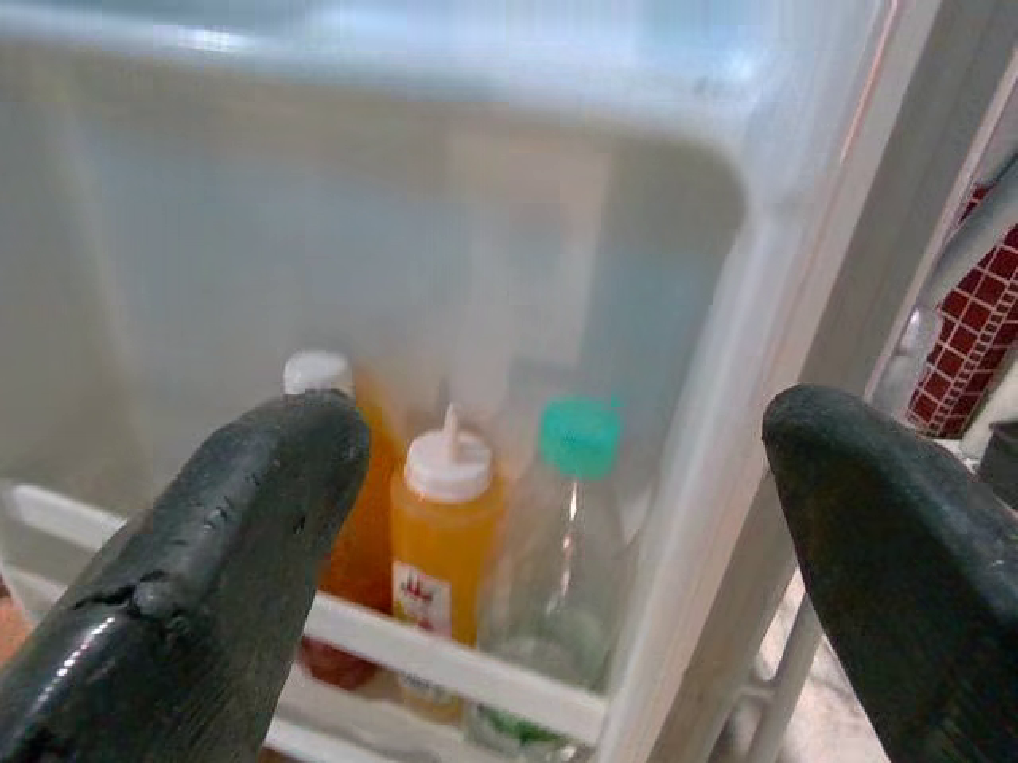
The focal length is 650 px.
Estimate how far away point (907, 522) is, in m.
0.068
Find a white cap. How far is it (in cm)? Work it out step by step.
Location: (447, 469)
Edges: (420, 435), (477, 495)
Apparent size = sqrt((477 - 420)^2 + (495 - 435)^2) = 83 px
Actual size: about 3.8 cm
Distance from the camera = focal length * actual size / apparent size = 650 * 3.8 / 83 = 29.8 cm
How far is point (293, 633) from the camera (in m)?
0.076
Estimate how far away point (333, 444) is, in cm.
8.6
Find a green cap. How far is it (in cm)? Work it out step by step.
Location: (581, 429)
Edges: (541, 429), (618, 445)
Apparent size = sqrt((618 - 541)^2 + (445 - 429)^2) = 79 px
Actual size: about 3.1 cm
Distance from the camera = focal length * actual size / apparent size = 650 * 3.1 / 79 = 25.5 cm
